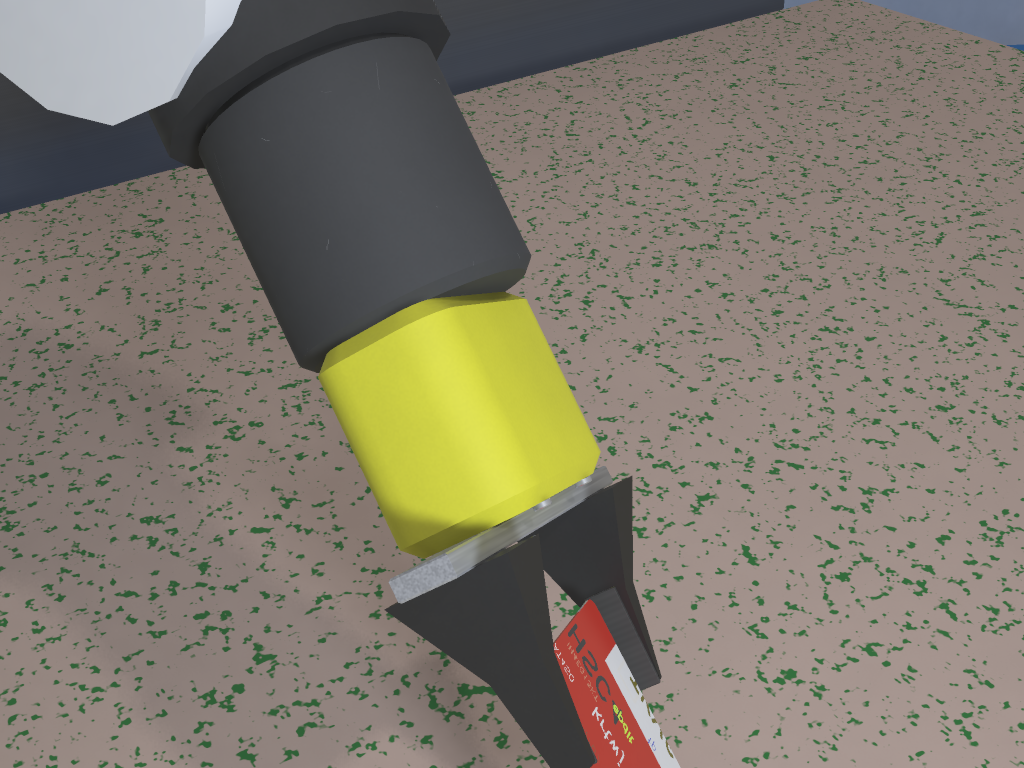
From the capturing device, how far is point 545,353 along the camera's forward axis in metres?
0.37

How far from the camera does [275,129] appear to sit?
0.33 meters

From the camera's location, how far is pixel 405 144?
0.33 meters

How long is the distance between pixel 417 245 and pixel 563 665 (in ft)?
0.36

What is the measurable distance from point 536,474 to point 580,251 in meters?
0.50

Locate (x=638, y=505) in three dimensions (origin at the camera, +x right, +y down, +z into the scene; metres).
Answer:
(0.056, 0.054, 0.600)

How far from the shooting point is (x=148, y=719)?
495mm

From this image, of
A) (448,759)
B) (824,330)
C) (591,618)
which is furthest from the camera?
(824,330)

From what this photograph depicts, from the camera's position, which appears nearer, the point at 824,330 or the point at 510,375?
the point at 510,375

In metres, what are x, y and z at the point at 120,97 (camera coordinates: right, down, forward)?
(-0.098, -0.072, 0.339)

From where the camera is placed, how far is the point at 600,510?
1.235ft

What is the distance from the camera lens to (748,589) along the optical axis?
55.3 cm

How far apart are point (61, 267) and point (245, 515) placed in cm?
28.0

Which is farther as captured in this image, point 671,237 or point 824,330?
point 671,237

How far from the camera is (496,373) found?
32.9 centimetres

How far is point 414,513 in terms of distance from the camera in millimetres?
321

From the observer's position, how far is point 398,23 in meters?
0.34

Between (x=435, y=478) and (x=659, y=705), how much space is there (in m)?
0.22

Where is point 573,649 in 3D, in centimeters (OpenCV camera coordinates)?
(1.6, 6.8, 34.5)

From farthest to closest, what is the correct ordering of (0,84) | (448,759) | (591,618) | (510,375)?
(0,84), (448,759), (591,618), (510,375)

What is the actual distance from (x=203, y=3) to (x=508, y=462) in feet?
0.42
